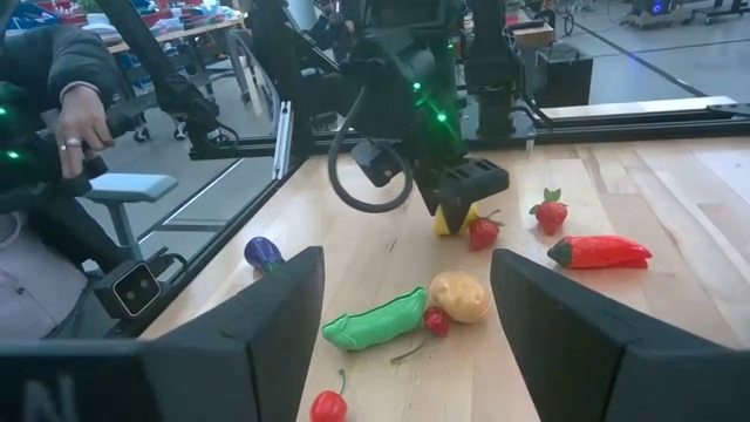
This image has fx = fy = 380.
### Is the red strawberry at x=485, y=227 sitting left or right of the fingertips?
right

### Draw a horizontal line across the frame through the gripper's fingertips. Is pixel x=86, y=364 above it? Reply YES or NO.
NO

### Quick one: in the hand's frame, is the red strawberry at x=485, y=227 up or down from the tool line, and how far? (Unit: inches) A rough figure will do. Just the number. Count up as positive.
-4

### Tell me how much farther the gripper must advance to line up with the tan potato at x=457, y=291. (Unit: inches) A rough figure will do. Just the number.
7

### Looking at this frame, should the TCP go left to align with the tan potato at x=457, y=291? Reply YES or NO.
NO

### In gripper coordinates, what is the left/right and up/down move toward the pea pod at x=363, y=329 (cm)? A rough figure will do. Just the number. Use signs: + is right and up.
(-2, -15)

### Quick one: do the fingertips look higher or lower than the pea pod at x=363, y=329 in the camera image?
higher

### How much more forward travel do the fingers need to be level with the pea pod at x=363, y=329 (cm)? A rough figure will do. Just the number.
16

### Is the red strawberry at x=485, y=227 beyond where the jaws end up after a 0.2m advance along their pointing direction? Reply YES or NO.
YES

